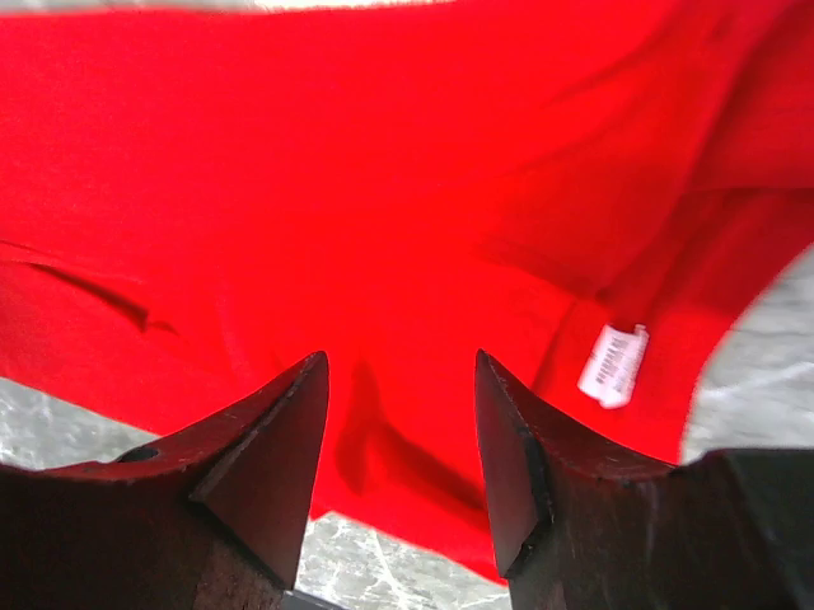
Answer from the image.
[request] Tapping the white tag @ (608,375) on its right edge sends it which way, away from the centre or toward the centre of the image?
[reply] toward the centre
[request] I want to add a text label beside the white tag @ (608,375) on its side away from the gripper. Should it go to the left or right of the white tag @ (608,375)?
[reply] right
